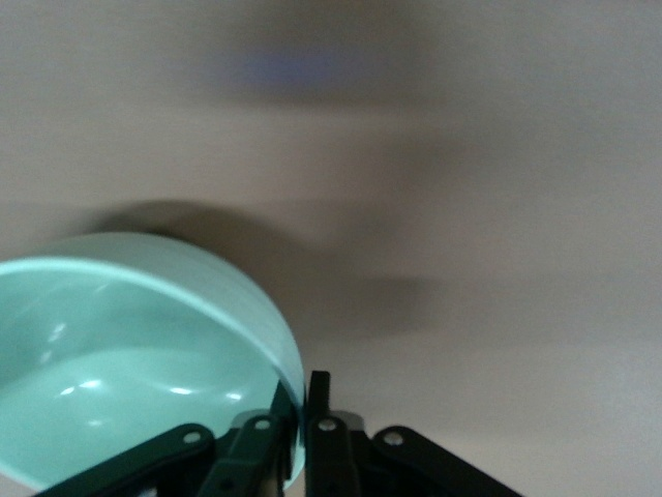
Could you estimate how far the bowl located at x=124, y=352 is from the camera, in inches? About 7.0 in
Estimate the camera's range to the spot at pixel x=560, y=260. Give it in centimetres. About 16.5 cm
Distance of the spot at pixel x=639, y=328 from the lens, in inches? About 7.2 in
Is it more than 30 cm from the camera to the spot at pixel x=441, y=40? No
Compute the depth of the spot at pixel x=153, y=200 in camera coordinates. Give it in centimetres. About 15.3 cm
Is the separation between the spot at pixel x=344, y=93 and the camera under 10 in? Yes
